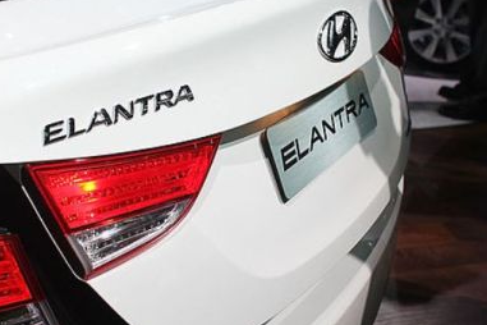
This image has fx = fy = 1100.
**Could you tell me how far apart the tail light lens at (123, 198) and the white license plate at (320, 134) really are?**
516 mm

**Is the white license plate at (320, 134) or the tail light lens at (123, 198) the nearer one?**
the tail light lens

